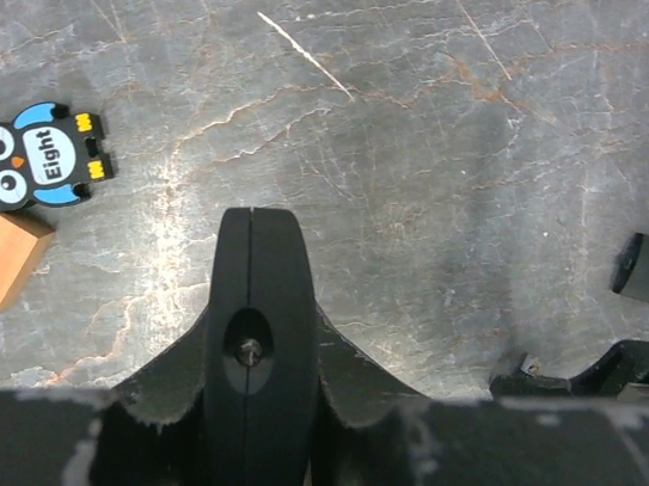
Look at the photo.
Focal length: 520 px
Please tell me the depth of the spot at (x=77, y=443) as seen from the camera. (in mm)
33 mm
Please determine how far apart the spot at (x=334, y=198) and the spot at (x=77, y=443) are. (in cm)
26.6 cm
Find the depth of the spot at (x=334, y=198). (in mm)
295 mm
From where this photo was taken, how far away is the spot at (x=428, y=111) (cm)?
29.4 cm
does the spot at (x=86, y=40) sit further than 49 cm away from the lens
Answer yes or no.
no
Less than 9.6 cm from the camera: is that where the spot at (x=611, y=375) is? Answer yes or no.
no
